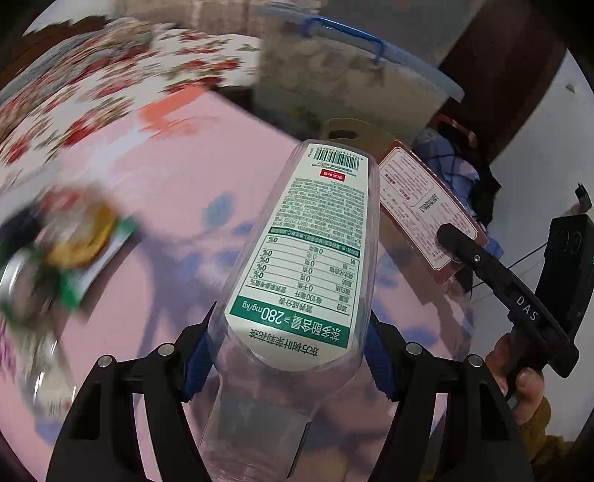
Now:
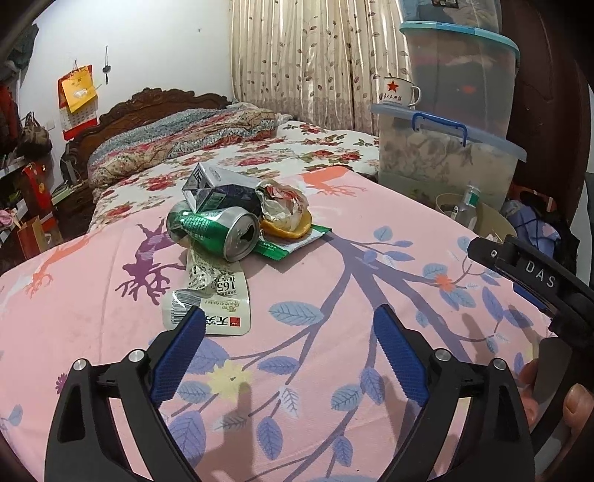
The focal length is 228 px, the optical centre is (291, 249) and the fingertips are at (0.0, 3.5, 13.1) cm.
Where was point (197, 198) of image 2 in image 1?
out of view
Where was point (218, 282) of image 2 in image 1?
[36, 358]
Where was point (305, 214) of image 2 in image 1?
[100, 214]
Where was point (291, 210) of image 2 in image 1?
[76, 221]
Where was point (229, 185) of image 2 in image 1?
out of view
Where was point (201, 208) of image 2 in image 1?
out of view
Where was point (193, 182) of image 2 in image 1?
out of view
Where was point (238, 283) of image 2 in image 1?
[50, 352]
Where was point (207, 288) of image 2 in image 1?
[32, 370]
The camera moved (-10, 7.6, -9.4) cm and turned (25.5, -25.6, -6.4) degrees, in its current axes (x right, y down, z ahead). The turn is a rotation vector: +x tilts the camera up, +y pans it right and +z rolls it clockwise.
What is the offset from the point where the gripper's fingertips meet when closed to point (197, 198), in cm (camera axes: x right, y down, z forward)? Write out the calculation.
In image 1: out of view, so can't triangulate
Depth ≈ 23.0 cm
Right of the camera ≈ -10.3 cm
Down from the camera ≈ -5.5 cm
Offset = (right, down, depth) − fingertips = (-10.3, -5.5, 23.0) − (0.0, 3.5, 13.1) = (-10.3, -9.0, 9.9) cm
Between the fingers? no
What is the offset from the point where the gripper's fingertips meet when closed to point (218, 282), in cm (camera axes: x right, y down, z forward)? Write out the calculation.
In image 1: (36, 358)
Lens distortion: too large to triangulate
Depth ≈ 20.5 cm
Right of the camera ≈ -6.8 cm
Down from the camera ≈ 3.1 cm
Offset = (right, down, depth) − fingertips = (-6.8, 3.1, 20.5) − (0.0, 3.5, 13.1) = (-6.8, -0.4, 7.4) cm
Between the fingers? no
